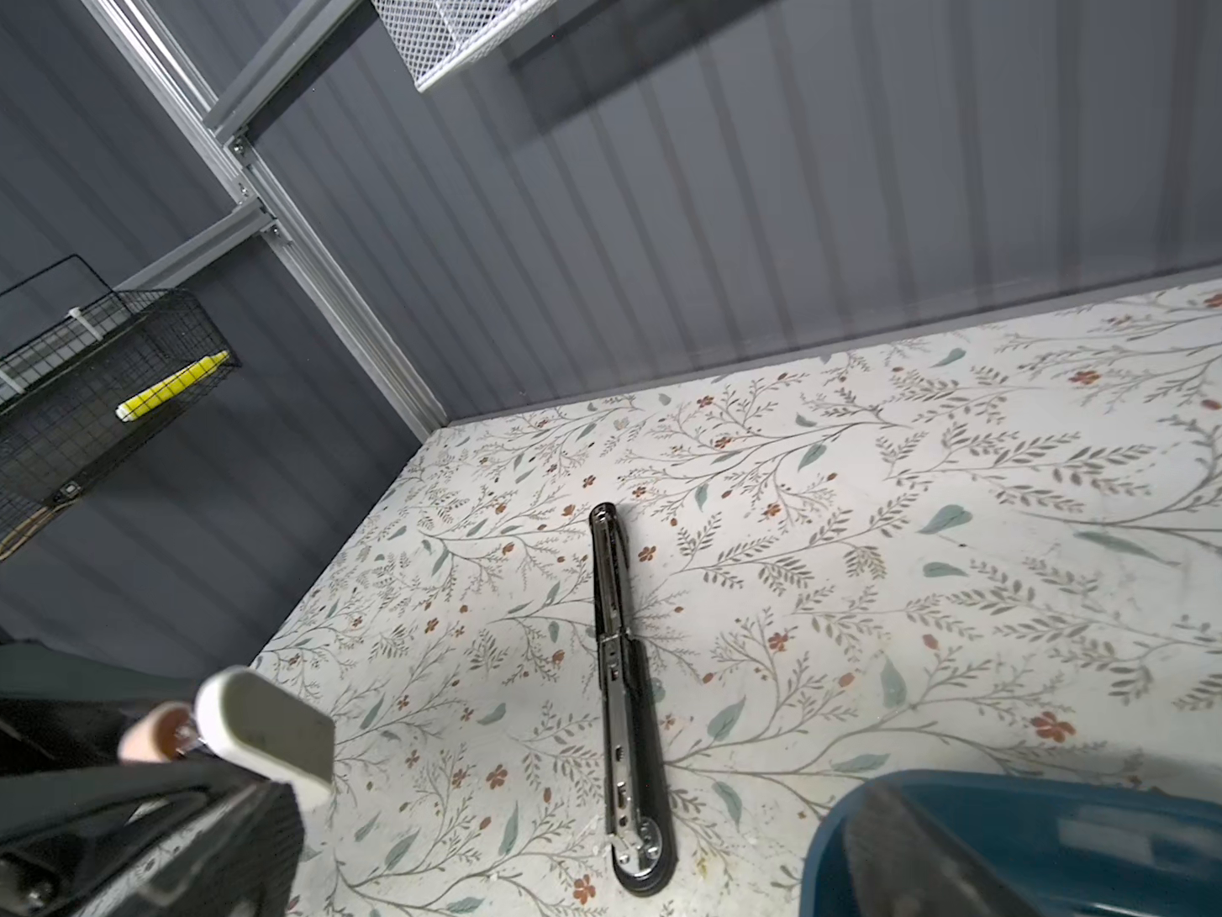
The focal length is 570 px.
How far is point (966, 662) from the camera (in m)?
0.306
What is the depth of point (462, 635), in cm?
53.9
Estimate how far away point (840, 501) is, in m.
0.423
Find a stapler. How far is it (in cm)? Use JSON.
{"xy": [624, 699], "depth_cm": 36.6}
